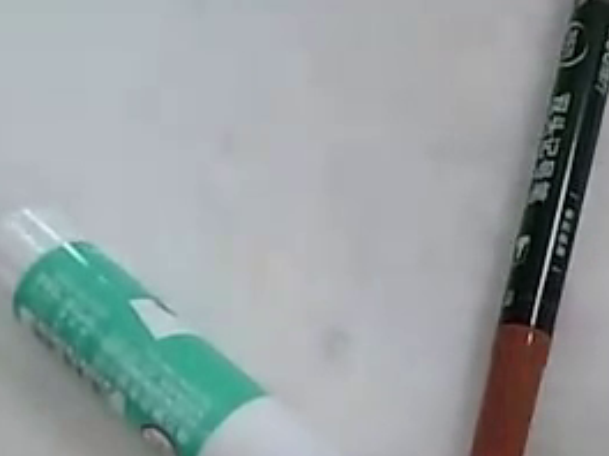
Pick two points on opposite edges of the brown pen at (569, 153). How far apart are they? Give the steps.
Actual size ~ 1.0 cm
Endpoints: (538, 146), (594, 159)
Size in pixels = sqrt((594 - 538)**2 + (159 - 146)**2) = 57 px
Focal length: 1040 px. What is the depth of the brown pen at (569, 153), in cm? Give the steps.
Distance = focal length * actual size / size in pixels = 1040 * 1.0 / 57 = 18.2 cm
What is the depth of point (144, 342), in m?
0.171
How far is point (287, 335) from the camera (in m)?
0.188
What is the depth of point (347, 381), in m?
0.183
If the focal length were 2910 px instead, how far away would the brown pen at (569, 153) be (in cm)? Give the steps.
Distance = focal length * actual size / size in pixels = 2910 * 1.0 / 57 = 51.1 cm
